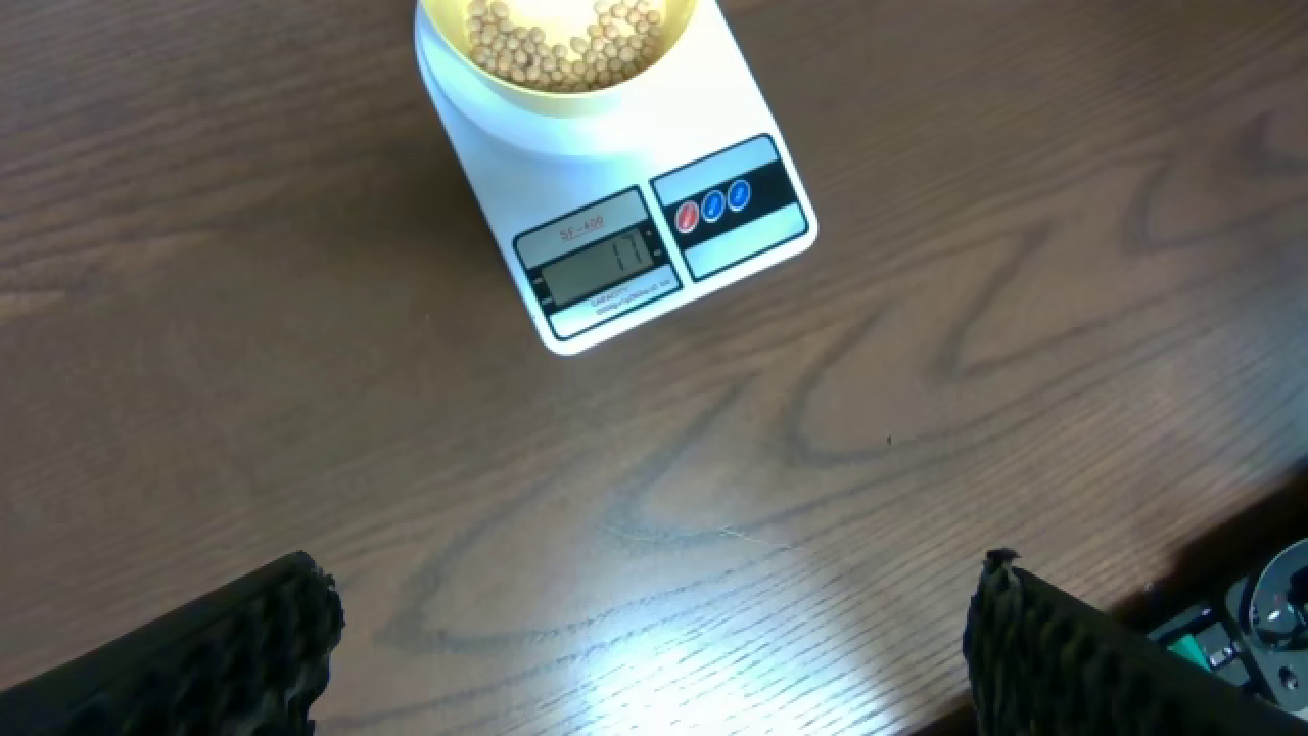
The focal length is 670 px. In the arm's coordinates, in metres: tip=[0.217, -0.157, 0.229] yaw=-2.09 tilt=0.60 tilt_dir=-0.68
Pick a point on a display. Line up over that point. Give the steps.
Display: pixel (616, 258)
Spot straight below the gripper: (604, 503)
Offset right in the image ≈ 0.003 m
Offset up in the image ≈ 0.118 m
Image right, in the arm's axes = (cos(yaw), sin(yaw)) = (cos(-2.09), sin(-2.09)) = (-0.496, -0.868)
Image up, in the arm's axes = (-sin(yaw), cos(yaw)) = (0.868, -0.496)
Move = offset right * image right + offset up * image up = 0.003 * (-0.496, -0.868) + 0.118 * (0.868, -0.496) = (0.101, -0.061) m
New position = tip + move = (0.217, -0.157) + (0.101, -0.061) = (0.318, -0.218) m
Distance to move = sqrt(0.101^2 + (-0.061)^2) = 0.118 m
Lined up before the move (within 0.02 m)? 0.118 >= 0.02, so no
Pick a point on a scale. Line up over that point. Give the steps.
Scale: pixel (642, 197)
Spot straight below the gripper: (604, 503)
Offset right in the image ≈ 0.015 m
Offset up in the image ≈ 0.148 m
Image right, in the arm's axes = (cos(yaw), sin(yaw)) = (cos(-2.09), sin(-2.09)) = (-0.496, -0.868)
Image up, in the arm's axes = (-sin(yaw), cos(yaw)) = (0.868, -0.496)
Move = offset right * image right + offset up * image up = 0.015 * (-0.496, -0.868) + 0.148 * (0.868, -0.496) = (0.121, -0.086) m
New position = tip + move = (0.217, -0.157) + (0.121, -0.086) = (0.338, -0.243) m
Distance to move = sqrt(0.121^2 + (-0.086)^2) = 0.148 m
Lined up before the move (within 0.02 m)? 0.148 >= 0.02, so no
